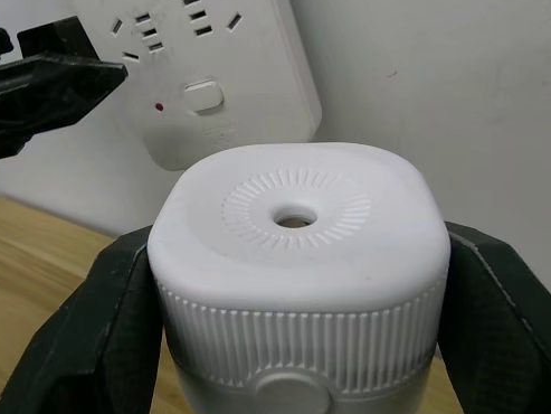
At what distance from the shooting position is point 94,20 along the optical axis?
190 mm

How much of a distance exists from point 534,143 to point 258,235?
0.188 metres

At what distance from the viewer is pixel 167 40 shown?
0.188 meters

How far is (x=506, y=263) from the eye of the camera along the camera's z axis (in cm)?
7.3

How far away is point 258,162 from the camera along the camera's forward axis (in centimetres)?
10.2

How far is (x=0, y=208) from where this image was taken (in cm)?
57.3

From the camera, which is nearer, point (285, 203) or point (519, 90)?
point (285, 203)

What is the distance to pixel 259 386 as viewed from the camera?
0.073 meters

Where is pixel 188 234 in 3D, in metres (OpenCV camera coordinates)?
(-0.015, 0.005, 0.076)

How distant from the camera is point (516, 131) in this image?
21.1 cm

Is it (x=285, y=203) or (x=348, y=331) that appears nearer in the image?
(x=348, y=331)

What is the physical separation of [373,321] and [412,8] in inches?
6.82

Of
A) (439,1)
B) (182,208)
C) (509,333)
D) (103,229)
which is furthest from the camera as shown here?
(103,229)

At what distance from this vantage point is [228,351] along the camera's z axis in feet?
0.233

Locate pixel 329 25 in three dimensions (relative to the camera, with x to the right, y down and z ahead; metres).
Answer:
(0.027, -0.090, 0.213)

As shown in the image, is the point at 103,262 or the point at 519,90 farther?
the point at 519,90

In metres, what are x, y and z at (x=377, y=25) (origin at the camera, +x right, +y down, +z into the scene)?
(0.048, -0.087, 0.206)

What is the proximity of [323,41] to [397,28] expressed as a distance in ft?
0.121

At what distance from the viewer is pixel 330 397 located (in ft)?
0.239

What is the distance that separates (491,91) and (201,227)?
0.179 metres

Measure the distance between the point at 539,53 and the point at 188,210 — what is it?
6.91 inches

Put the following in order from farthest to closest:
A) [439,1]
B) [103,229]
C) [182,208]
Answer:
[103,229] → [439,1] → [182,208]
